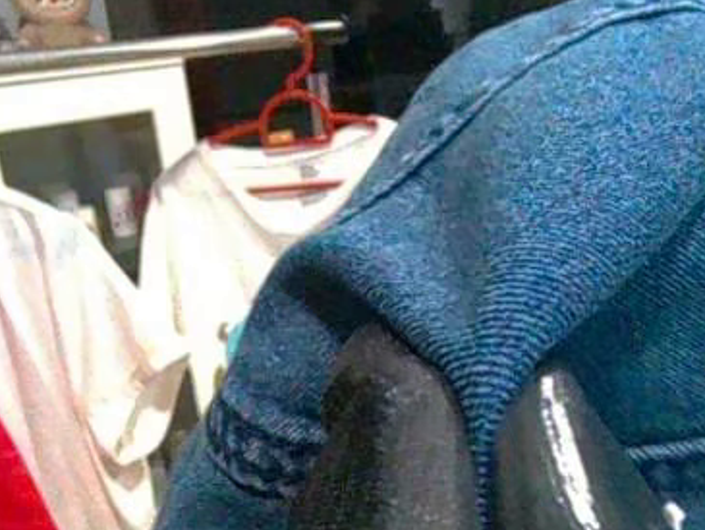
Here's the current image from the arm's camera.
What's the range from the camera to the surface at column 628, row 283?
97 mm
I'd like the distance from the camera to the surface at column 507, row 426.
73 mm
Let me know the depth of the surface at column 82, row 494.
660 mm
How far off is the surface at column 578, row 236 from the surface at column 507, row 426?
26 mm
